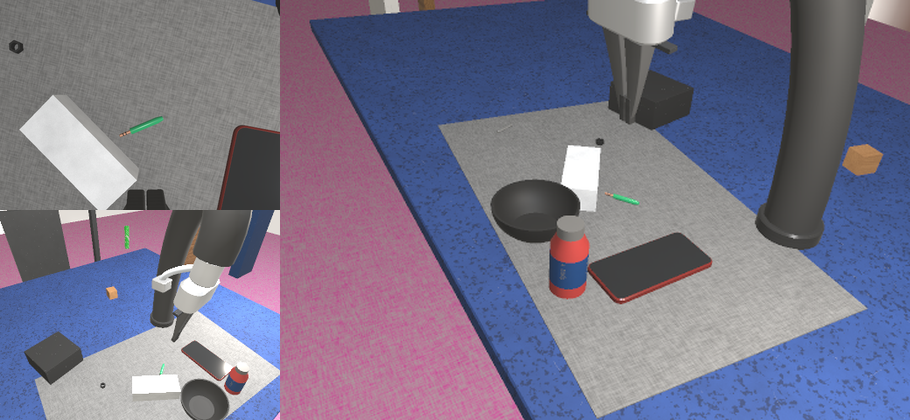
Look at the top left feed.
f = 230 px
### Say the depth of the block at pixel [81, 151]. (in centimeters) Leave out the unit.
22.9

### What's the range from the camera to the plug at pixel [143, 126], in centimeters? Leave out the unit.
25.2

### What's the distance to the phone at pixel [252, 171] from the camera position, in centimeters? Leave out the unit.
24.6

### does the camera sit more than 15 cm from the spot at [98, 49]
yes

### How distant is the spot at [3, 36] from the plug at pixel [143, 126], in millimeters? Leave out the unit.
194

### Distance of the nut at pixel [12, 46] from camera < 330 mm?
yes

